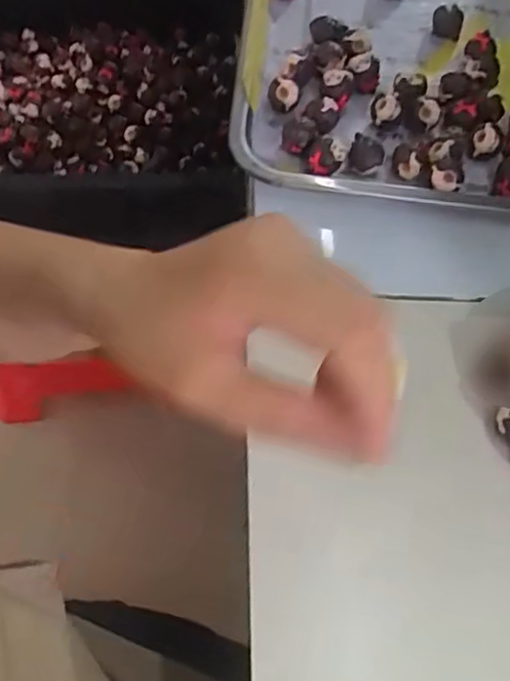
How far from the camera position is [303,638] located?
1.037 feet

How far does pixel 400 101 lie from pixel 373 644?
14.40 inches

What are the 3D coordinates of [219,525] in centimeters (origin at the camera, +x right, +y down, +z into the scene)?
(-5.2, 27.1, 90.6)

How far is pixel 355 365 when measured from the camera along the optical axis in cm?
18.0

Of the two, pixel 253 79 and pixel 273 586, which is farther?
pixel 253 79

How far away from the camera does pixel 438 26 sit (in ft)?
1.741

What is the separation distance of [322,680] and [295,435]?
0.596ft

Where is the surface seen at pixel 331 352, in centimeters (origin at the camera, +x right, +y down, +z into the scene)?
(2.2, 0.4, 18.0)

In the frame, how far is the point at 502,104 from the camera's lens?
0.478 metres

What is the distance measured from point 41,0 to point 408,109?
61.9cm

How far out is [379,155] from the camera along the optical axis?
430 millimetres

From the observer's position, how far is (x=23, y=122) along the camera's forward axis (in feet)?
2.415

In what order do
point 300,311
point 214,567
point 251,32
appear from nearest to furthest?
1. point 300,311
2. point 251,32
3. point 214,567

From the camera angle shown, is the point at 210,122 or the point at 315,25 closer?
the point at 315,25

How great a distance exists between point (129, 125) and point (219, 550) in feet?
1.959

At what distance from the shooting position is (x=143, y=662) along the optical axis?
418 mm

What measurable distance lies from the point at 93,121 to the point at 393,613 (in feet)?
2.159

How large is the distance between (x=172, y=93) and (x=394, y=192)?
472 millimetres

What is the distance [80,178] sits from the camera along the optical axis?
71.8 centimetres

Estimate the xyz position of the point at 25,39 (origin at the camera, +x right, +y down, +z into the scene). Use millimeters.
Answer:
(-317, -416, 846)

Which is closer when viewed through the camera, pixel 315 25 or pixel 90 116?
pixel 315 25

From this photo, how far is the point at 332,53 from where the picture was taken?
1.566 feet

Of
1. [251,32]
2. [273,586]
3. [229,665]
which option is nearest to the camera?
[273,586]
